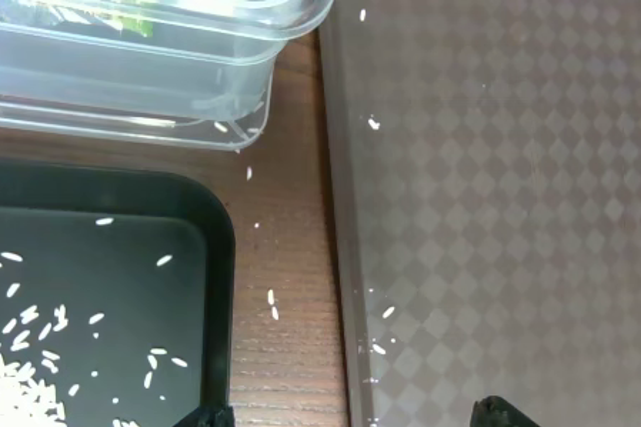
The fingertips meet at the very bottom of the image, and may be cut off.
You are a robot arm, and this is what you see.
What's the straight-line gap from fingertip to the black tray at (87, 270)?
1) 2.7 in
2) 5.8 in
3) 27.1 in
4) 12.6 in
2
